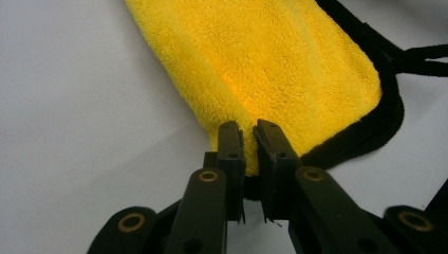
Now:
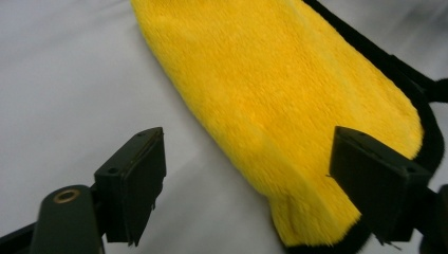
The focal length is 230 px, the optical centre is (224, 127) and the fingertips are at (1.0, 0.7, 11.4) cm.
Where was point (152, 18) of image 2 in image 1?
out of view
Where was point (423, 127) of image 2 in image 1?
[381, 89]
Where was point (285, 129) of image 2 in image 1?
[236, 79]
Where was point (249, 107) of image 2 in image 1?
[205, 54]
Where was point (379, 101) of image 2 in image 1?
[340, 64]
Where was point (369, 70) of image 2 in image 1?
[336, 35]
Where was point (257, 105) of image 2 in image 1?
[213, 53]
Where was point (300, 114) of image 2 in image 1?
[254, 66]
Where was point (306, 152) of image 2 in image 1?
[252, 103]
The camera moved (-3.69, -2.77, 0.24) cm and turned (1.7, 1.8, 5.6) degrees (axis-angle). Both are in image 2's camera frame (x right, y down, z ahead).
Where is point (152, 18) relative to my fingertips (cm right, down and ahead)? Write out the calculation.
Same point in image 1: out of view, so can't triangulate
Estimated depth ≈ 16.4 cm
Right of the camera = (x - centre x) × depth / focal length = (152 - 224) × 16.4 / 230 = -5.1 cm
Down from the camera = (y - centre y) × depth / focal length = (18 - 127) × 16.4 / 230 = -7.8 cm
From the fingertips = (right, down, depth) - fingertips = (-5.1, -7.8, 16.4) - (1.0, 0.7, 11.4) = (-6.1, -8.5, 5.0) cm
Between the fingers? no
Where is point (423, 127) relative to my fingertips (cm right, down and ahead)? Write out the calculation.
Same point in image 1: (381, 89)
Lens distortion: small
Without the rotation = (381, 89) rotated by (-1.7, -1.8, -5.6) degrees = (366, 82)
Parallax in x = 366 - 423 = -57 px
Pixels from centre = 366 - 224 = 142 px
Depth = (focal length × move right - pixels from centre × move ahead) / parallax = (230 × (-3.69) - 142 × 0.24) / (-57) = (-848.7 - 34.08) / (-57) = -882.78 / (-57) = 15.5 cm
Right of the camera = (x - centre x) × depth / focal length = (423 - 224) × 15.5 / 230 = 13.4 cm
Down from the camera = (y - centre y) × depth / focal length = (127 - 127) × 15.5 / 230 = 0.0 cm
From the fingertips = (right, down, depth) - fingertips = (13.4, 0.0, 15.5) - (1.0, 0.7, 11.4) = (12.4, -0.7, 4.1) cm
Between the fingers? no
